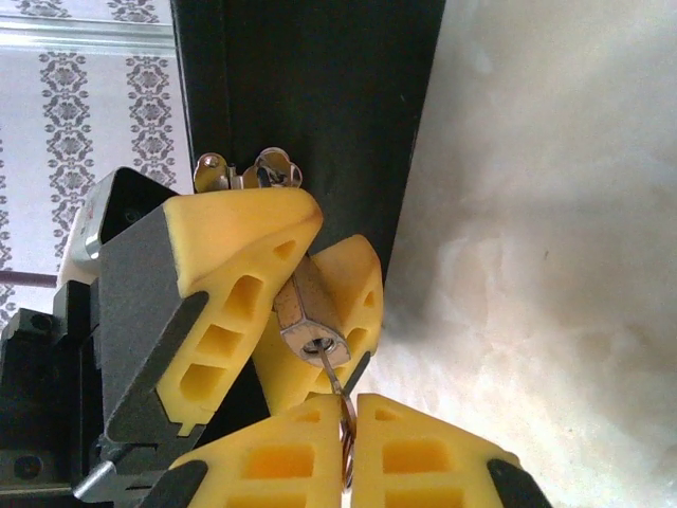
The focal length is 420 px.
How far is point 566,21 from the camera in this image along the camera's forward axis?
3.46 inches

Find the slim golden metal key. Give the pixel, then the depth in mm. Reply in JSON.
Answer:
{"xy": [331, 372], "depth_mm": 112}

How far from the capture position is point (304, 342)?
0.106 metres

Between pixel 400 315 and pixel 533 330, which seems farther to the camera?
pixel 400 315

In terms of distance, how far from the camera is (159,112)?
750 millimetres

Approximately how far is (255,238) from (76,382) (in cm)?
6.8

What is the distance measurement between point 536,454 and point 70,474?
11.7cm

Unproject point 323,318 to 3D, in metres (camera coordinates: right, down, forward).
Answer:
(-0.004, 0.015, 0.107)

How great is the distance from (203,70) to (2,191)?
774 millimetres

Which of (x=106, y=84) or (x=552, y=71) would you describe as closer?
(x=552, y=71)

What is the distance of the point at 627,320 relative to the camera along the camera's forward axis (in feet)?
0.259

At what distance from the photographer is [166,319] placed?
89 millimetres

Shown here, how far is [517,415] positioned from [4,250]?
2.748 feet

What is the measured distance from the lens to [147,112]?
0.745m

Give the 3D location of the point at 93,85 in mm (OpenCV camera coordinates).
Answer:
(-430, -304, 722)

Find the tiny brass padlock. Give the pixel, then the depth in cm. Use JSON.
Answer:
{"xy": [304, 312], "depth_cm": 10.2}

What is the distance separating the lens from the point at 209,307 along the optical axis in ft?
0.306

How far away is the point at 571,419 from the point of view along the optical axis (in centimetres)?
9.5

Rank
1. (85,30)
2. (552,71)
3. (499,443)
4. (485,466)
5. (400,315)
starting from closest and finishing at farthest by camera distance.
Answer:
(485,466) < (552,71) < (499,443) < (400,315) < (85,30)
